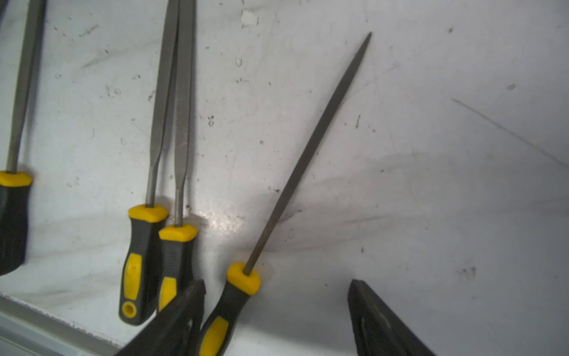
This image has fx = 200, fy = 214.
Input: What distance separates point (263, 130) from the camera? Reply in plain English.
Output: Maybe 9.6 cm.
Input: Taking 20 cm as the threshold, is point (252, 115) beyond it from the camera?
Output: Nope.
Input: How far away does point (330, 47) sit from the point where this was shot? Reply in plain English.
Output: 8.9 cm, roughly.
Input: What's the front-to-back distance from point (230, 234) to point (52, 334), relative to the camera? Reply in plain English.
Output: The gap is 2.7 cm.
Input: So how far away from us is point (237, 161) in this picture? Reply in plain English.
Output: Depth: 10.0 cm.
Input: How much distance lies between point (230, 234) and point (252, 115), point to point? Reply in plain English.
Output: Close to 5.8 cm.
Input: So is point (314, 126) further from the camera than 5 cm, would you say?
Output: Yep.
Input: What distance is there between point (52, 334) and point (263, 130)? Reply in plain English.
Output: Looks like 18.7 cm.
